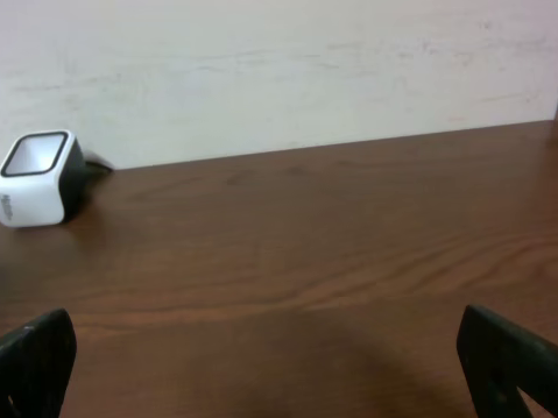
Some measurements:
point x=407, y=291 camera range (centimeters):
32.7
point x=171, y=209 vs point x=220, y=118 farther:
point x=220, y=118
distance from point x=463, y=345 to point x=254, y=132 (centimeters):
51.5
